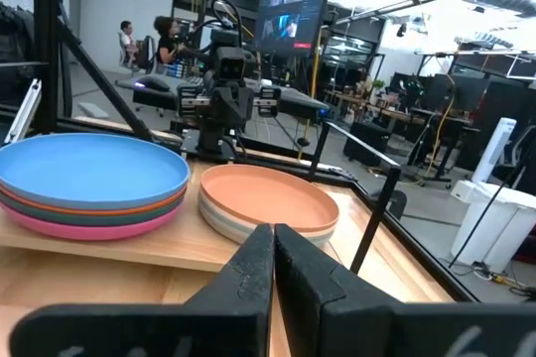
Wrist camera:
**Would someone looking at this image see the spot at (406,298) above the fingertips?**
no

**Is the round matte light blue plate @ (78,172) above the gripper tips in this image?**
yes

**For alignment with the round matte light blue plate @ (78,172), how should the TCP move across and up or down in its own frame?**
20.3 centimeters left, 6.6 centimeters down

